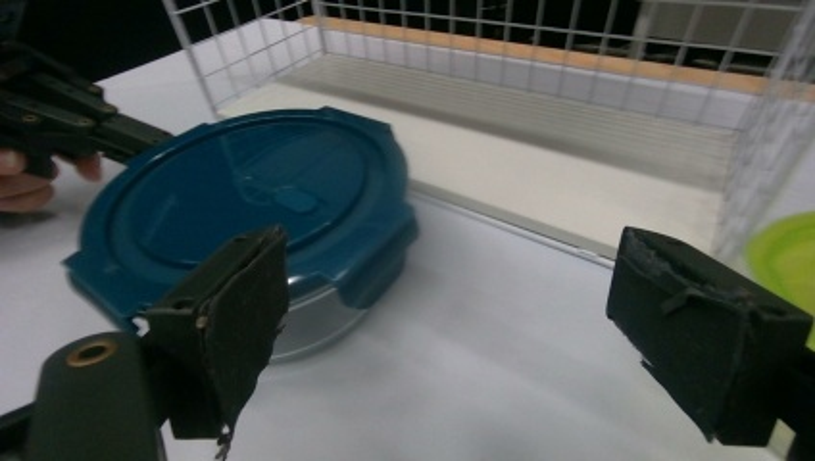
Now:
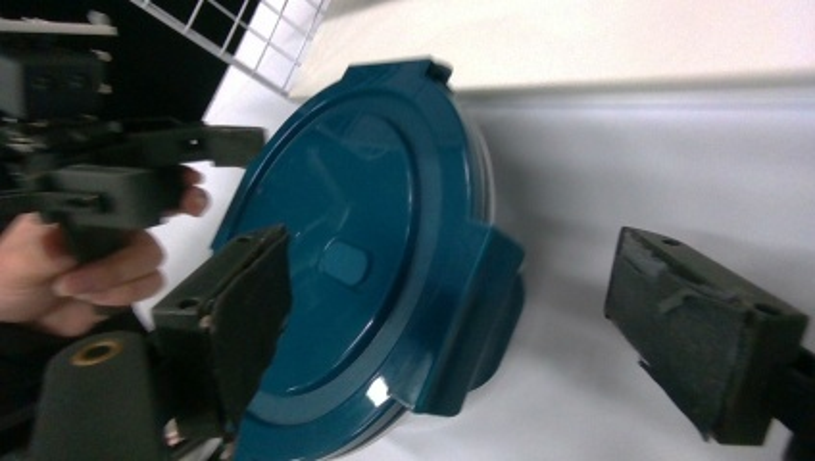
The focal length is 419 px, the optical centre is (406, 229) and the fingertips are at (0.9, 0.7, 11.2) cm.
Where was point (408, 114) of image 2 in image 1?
[366, 143]
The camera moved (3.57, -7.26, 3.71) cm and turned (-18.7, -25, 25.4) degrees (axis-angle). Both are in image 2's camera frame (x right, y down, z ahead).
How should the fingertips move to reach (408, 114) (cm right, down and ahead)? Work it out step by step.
Match in image 1: (366, 143)
Lens distortion: small
With the camera's turn undone = (366, 143) rotated by (18.7, 25, -25.4) degrees = (482, -32)
Shift in y = -32 − 114 = -146 px
Pixels from centre = -32 − 229 = -261 px
Depth = (focal length × move down − pixels from centre × move ahead) / shift = (419 × (-7.26) − (-261) × 3.71) / (-146) = (-3041.94 − (-968.31)) / (-146) = -2073.63 / (-146) = 14.2 cm
Right of the camera = (x − centre x) × depth / focal length = (408 − 406) × 14.2 / 419 = 0.1 cm
Down from the camera = (y − centre y) × depth / focal length = (114 − 229) × 14.2 / 419 = -3.9 cm
Offset = (right, down, depth) − fingertips = (0.1, -3.9, 14.2) − (0.9, 0.7, 11.2) = (-0.8, -4.6, 3.0) cm
Between the fingers? no
